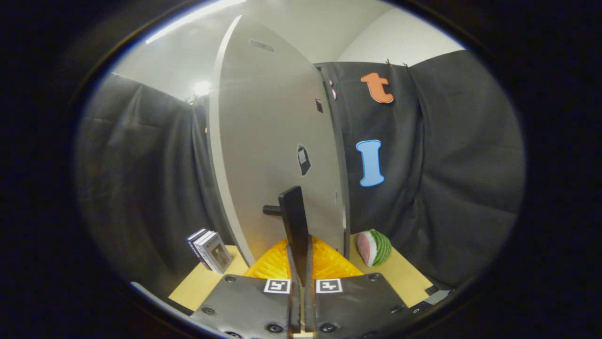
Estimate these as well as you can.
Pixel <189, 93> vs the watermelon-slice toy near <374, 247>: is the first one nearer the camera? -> nope
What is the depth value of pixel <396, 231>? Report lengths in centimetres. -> 96.5 centimetres
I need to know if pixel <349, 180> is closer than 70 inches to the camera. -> yep
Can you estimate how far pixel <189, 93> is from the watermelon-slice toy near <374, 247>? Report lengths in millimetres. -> 1748 millimetres
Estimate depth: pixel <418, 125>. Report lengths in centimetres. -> 75.9 centimetres
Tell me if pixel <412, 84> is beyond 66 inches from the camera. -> nope
